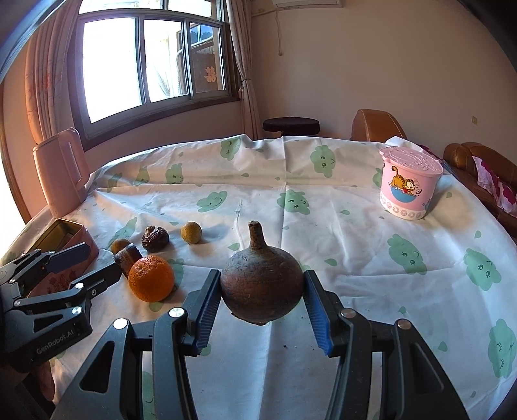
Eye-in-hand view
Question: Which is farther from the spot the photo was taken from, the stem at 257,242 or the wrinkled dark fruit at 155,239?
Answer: the wrinkled dark fruit

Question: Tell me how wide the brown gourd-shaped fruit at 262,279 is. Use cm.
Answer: 4.4cm

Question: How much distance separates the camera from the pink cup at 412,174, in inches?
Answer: 7.6in

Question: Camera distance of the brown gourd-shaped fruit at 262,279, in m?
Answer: 0.095m

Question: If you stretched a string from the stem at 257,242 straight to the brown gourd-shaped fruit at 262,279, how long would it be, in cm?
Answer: 2.1cm

